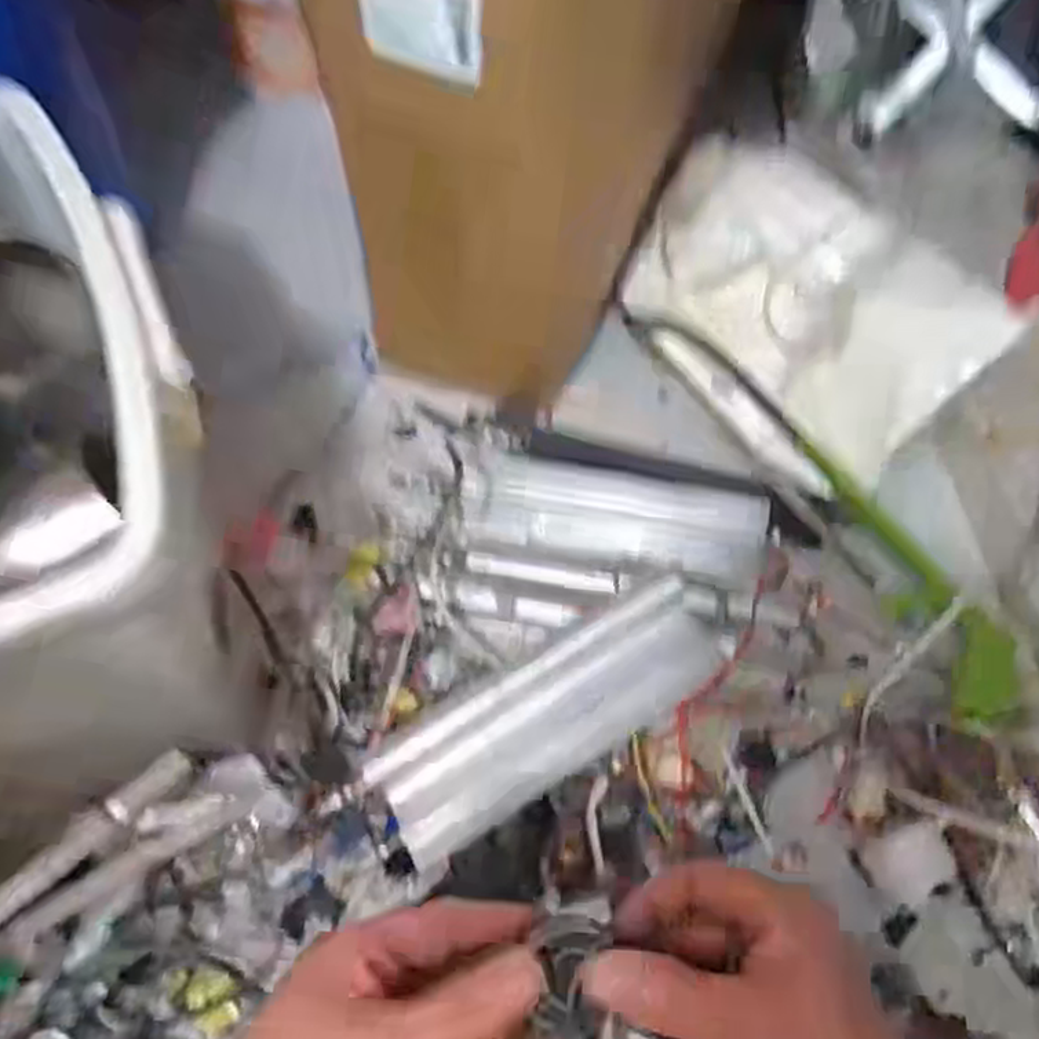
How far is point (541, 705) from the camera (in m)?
0.703
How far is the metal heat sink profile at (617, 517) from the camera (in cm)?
83.7
